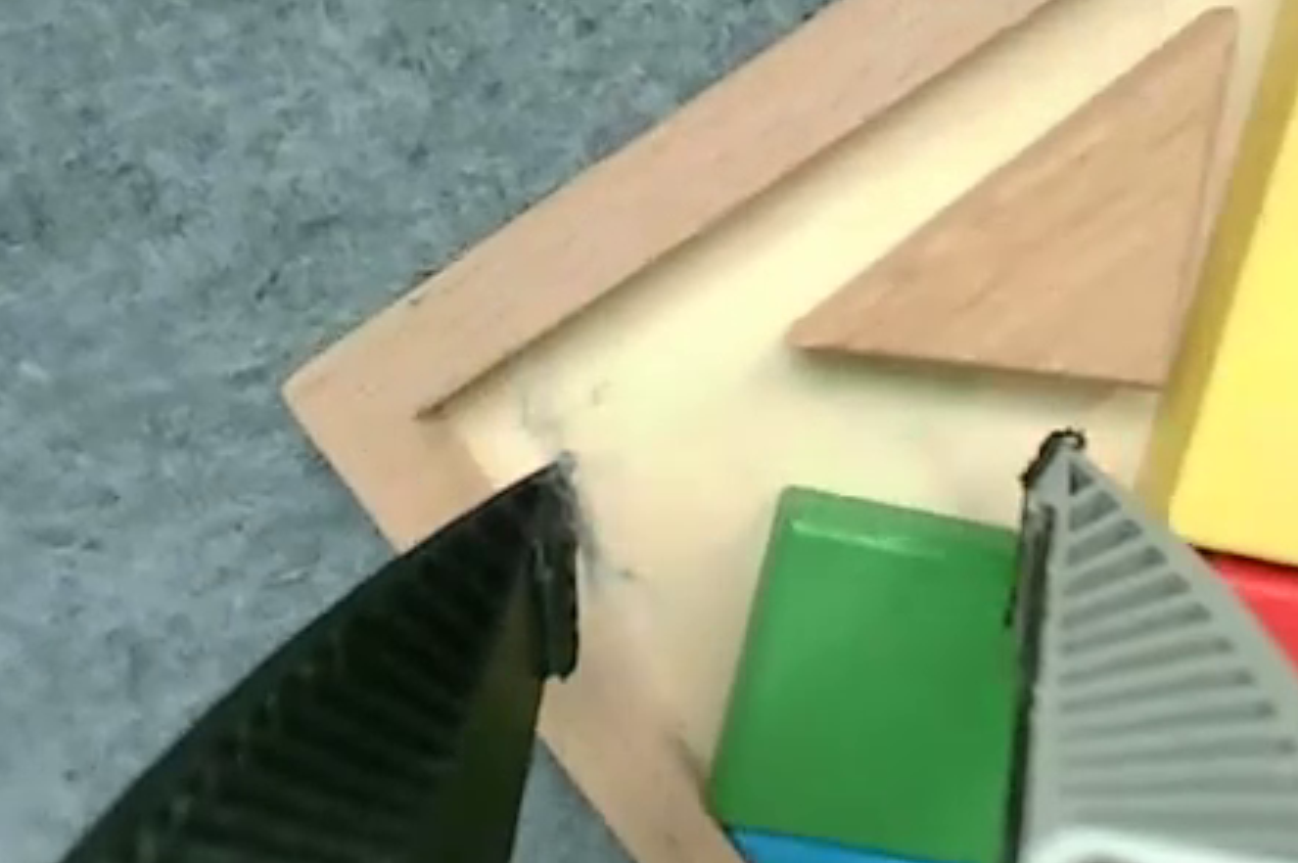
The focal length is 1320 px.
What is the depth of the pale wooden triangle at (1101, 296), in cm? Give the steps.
Physical size ≈ 2.6 cm
Edges: (1002, 164), (1164, 380)
Size in pixels = √((1164 - 1002)² + (380 - 164)²) = 270 px
Depth = focal length × physical size / size in pixels = 1320 × 2.6 / 270 = 12.7 cm
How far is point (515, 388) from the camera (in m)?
0.132
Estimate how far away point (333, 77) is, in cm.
12.8
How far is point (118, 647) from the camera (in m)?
0.143
